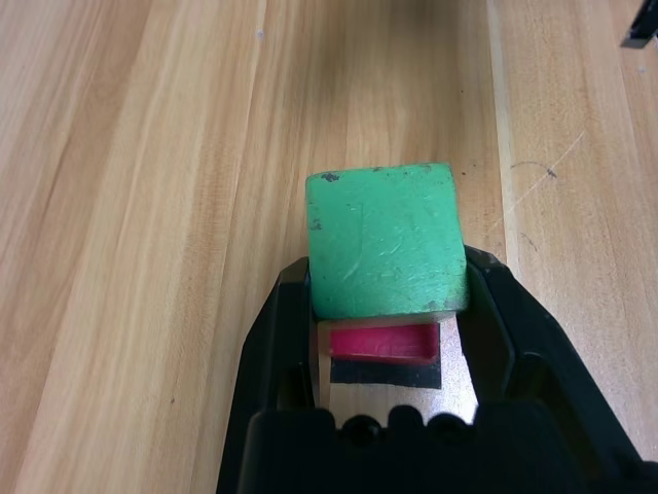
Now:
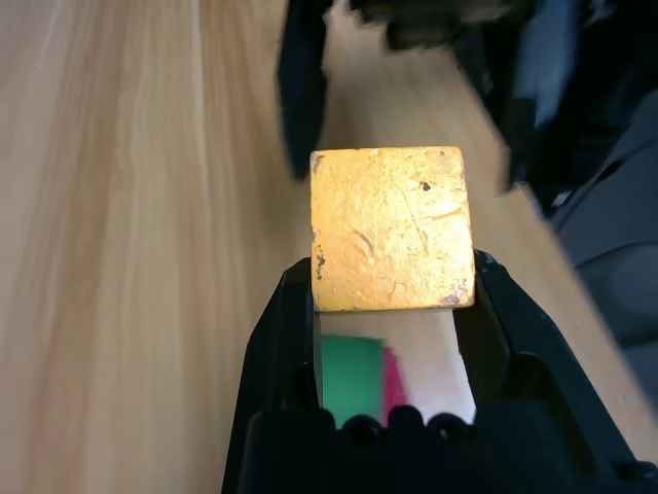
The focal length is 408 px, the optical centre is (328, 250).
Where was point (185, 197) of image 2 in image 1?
[234, 37]
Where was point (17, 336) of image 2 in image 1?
[26, 156]
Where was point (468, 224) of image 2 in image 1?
moved
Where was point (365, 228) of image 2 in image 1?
moved
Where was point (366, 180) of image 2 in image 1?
moved
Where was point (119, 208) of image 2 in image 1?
[157, 36]
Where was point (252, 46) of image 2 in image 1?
out of view
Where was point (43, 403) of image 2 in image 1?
[39, 234]
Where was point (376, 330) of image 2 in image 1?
hidden
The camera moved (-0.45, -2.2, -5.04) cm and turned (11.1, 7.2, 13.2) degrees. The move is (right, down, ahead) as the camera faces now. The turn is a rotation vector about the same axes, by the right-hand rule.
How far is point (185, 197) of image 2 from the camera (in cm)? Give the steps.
Match in image 1: (234, 37)
Lens distortion: small
With the camera's turn undone = (234, 37) rotated by (-11.1, -7.2, -13.2) degrees = (151, 153)
Shift in y = 153 − 197 = -44 px
Pixels from centre = 153 − 250 = -97 px
Depth = (focal length × move down − pixels from centre × move ahead) / shift = (408 × (-2.2) − (-97) × (-5.04)) / (-44) = (-897.6 − 488.88) / (-44) = -1386.48 / (-44) = 31.5 cm
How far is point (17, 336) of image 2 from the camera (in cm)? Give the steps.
Match in image 1: (26, 156)
Lens distortion: small
With the camera's turn undone = (26, 156) rotated by (-11.1, -7.2, -13.2) degrees = (-64, 314)
Shift in x = -64 − 17 = -81 px
Pixels from centre = -64 − 328 = -392 px
Depth = (focal length × move right − pixels from centre × move ahead) / shift = (408 × (-0.45) − (-392) × (-5.04)) / (-81) = (-183.6 − 1975.68) / (-81) = -2159.28 / (-81) = 26.7 cm
